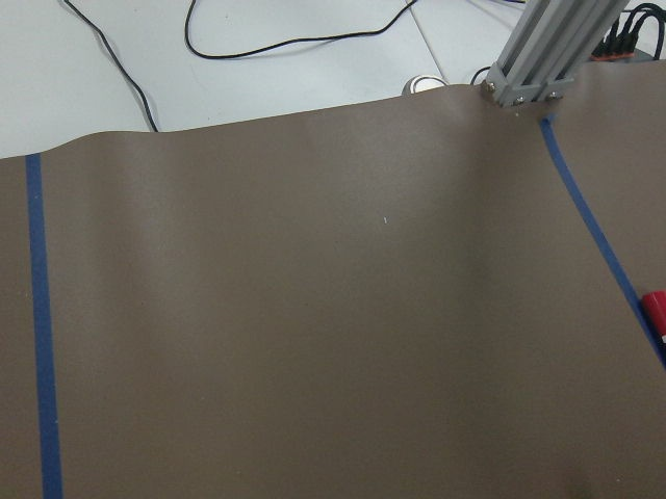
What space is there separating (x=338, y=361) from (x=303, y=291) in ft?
0.174

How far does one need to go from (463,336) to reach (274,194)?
0.556ft

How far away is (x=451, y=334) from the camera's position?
1.083ft

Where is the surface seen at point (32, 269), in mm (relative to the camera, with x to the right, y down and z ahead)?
(-198, 12, 317)

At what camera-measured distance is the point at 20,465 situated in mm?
271

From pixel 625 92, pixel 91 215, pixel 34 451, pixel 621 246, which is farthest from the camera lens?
pixel 625 92

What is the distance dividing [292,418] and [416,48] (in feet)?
1.561

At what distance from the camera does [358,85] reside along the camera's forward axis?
0.556 m

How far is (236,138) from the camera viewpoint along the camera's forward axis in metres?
0.377

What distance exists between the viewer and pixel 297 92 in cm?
54.3

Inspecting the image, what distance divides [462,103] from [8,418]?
15.67 inches

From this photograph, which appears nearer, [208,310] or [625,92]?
[208,310]

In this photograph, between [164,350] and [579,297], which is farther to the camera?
[579,297]

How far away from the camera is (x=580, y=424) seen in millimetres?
314

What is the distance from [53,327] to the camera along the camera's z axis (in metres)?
0.303

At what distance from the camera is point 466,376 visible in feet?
1.047

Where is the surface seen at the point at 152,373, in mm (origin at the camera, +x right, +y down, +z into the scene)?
(-112, 76, 299)

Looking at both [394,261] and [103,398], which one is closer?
[103,398]

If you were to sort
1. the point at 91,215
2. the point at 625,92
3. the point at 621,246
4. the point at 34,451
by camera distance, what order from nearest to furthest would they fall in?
1. the point at 34,451
2. the point at 91,215
3. the point at 621,246
4. the point at 625,92

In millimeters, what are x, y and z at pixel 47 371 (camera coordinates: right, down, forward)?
(-173, 73, 292)

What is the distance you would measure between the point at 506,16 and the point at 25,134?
58.7cm

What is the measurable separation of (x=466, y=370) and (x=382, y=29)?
451 mm

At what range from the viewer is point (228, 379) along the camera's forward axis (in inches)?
11.90
